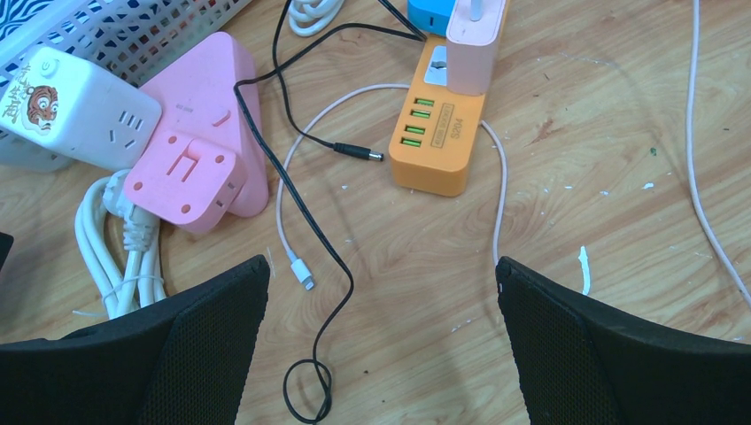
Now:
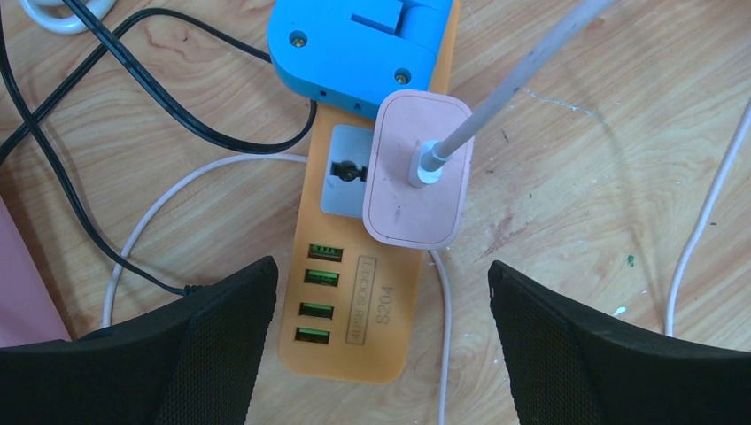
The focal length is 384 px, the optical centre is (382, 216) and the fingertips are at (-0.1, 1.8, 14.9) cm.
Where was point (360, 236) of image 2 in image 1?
[445, 93]
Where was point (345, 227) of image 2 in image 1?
[437, 89]
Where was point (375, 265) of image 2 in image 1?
[452, 108]
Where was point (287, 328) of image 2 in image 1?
[395, 138]
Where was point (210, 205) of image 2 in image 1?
[357, 110]
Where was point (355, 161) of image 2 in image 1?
[444, 60]
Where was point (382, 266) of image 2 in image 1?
[457, 109]
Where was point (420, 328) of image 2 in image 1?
[483, 185]
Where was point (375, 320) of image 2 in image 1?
[450, 136]
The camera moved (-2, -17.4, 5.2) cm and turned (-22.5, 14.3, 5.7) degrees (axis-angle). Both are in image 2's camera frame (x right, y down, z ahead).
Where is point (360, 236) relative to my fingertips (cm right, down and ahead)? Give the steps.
Match in image 1: (445, 93)
Lens distortion: small
Corrected for the turn = (445, 93) rotated by (22.5, -14.3, -5.7) degrees = (326, -110)
Parallax in y = -110 − 236 = -346 px
Pixels from centre = -110 − 216 = -326 px
Depth = (focal length × move down − pixels from centre × move ahead) ÷ parallax = (384 × (-17.4) − (-326) × 5.2) ÷ (-346) = (-6681.6 − (-1695.2)) ÷ (-346) = -4986.4 ÷ (-346) = 14.4 cm
Right of the camera = (x − centre x) × depth ÷ focal length = (360 − 382) × 14.4 ÷ 384 = -0.8 cm
Down from the camera = (y − centre y) × depth ÷ focal length = (236 − 216) × 14.4 ÷ 384 = 0.8 cm
Offset = (right, down, depth) − fingertips = (-0.8, 0.8, 14.4) − (-0.1, 1.8, 14.9) = (-0.7, -1.0, -0.5) cm
Is that point where the fingertips would close? maybe
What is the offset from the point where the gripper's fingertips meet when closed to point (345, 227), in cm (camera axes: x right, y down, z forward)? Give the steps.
Match in image 1: (437, 89)
Lens distortion: small
Corrected for the turn = (437, 89) rotated by (22.5, -14.3, -5.7) degrees = (316, -117)
Parallax in y = -117 − 227 = -344 px
Pixels from centre = -117 − 216 = -333 px
Depth = (focal length × move down − pixels from centre × move ahead) ÷ parallax = (384 × (-17.4) − (-333) × 5.2) ÷ (-344) = (-6681.6 − (-1731.6)) ÷ (-344) = -4950 ÷ (-344) = 14.4 cm
Right of the camera = (x − centre x) × depth ÷ focal length = (345 − 382) × 14.4 ÷ 384 = -1.4 cm
Down from the camera = (y − centre y) × depth ÷ focal length = (227 − 216) × 14.4 ÷ 384 = 0.4 cm
Offset = (right, down, depth) − fingertips = (-1.4, 0.4, 14.4) − (-0.1, 1.8, 14.9) = (-1.3, -1.4, -0.5) cm
Is that point where the fingertips would close? maybe
